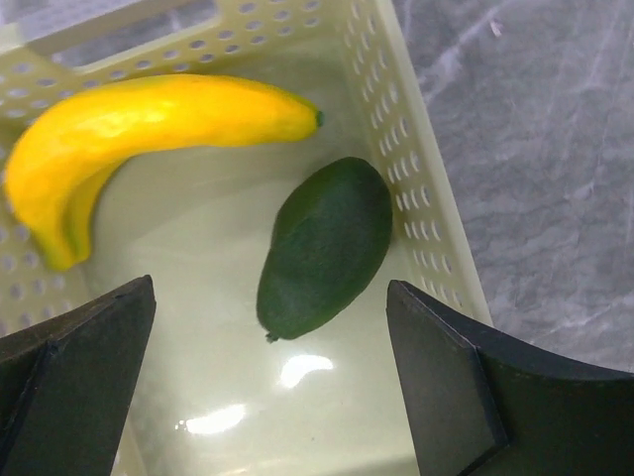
[INFO] estimated 3D distance, the spot at pixel <265, 112> to the spot at pixel <302, 21>: 0.066 meters.
[INFO] deeper of the spot at pixel <148, 286> and the spot at pixel <471, 299>: The spot at pixel <471, 299>.
[INFO] the spot at pixel <93, 281> distance from the spot at pixel <407, 122>: 0.202 meters.
[INFO] closest to lens, the spot at pixel <339, 330> or the spot at pixel <407, 122>: The spot at pixel <407, 122>.
